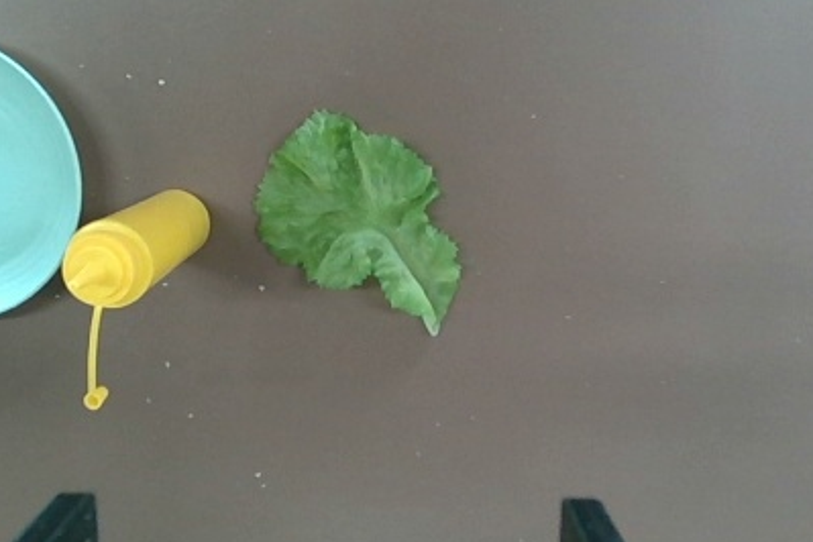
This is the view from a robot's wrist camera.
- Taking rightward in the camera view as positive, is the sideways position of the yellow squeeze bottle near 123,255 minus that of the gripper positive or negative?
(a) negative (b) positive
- a
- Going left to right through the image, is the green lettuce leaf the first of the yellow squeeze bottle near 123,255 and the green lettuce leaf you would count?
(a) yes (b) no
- b
